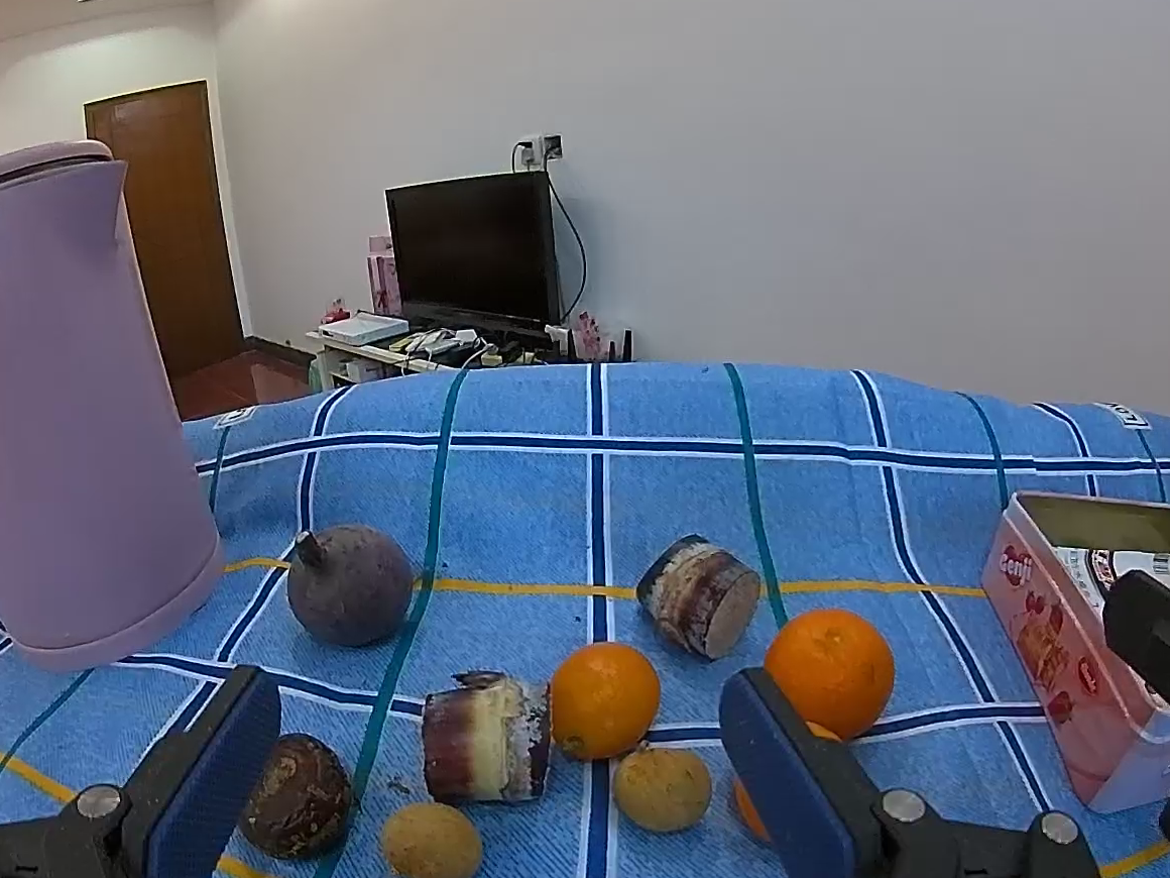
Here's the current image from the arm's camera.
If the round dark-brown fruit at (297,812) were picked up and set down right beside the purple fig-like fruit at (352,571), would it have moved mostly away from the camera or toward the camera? Away from the camera.
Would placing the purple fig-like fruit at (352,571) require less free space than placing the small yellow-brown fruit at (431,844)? No.
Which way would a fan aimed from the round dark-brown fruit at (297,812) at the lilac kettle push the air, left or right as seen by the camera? Left.
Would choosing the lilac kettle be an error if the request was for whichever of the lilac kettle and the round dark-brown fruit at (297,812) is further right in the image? Yes.
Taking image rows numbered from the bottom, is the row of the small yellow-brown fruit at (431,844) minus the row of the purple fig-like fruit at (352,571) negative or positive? Negative.
